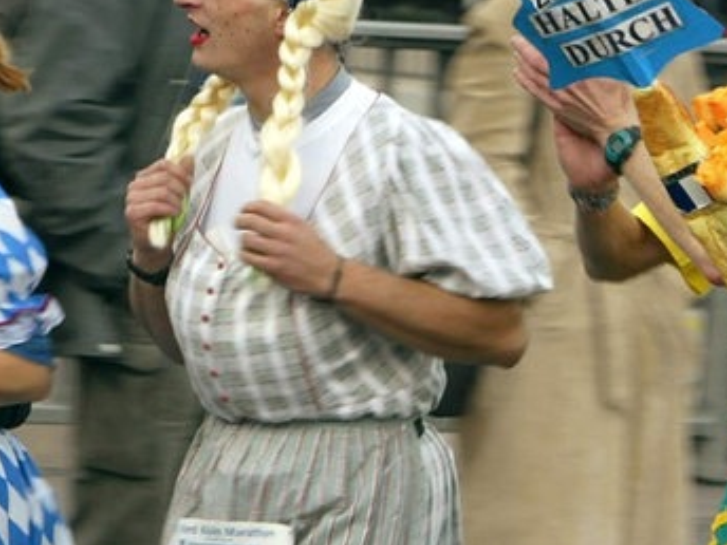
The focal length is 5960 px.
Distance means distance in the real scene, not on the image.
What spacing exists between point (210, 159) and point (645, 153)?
77 cm

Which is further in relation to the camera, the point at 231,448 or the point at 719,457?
the point at 719,457

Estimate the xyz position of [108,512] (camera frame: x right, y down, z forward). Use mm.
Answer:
(-567, 534, 13273)

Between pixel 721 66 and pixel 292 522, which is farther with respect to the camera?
pixel 721 66

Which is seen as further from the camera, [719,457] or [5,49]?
[719,457]

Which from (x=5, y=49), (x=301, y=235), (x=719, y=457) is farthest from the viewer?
(x=719, y=457)

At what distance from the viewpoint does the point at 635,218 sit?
421 inches

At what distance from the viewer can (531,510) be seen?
39.7 feet

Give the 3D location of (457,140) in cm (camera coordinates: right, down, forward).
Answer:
(15, -22, 981)

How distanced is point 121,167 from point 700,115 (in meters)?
3.30

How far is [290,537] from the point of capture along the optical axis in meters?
9.54

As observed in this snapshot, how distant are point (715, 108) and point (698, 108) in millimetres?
97

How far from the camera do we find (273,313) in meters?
9.54

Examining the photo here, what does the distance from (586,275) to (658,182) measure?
65.3 inches

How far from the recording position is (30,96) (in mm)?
12380

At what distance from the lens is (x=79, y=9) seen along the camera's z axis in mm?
12362

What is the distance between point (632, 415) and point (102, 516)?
156 centimetres

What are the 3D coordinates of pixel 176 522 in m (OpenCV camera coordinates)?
(-0.31, 0.41, 9.81)

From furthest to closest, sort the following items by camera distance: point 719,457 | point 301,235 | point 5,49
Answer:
1. point 719,457
2. point 5,49
3. point 301,235

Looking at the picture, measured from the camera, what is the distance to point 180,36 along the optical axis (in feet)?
41.5

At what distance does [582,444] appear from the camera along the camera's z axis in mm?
12121

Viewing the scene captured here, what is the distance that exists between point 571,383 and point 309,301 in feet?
8.67

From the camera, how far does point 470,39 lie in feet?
40.3
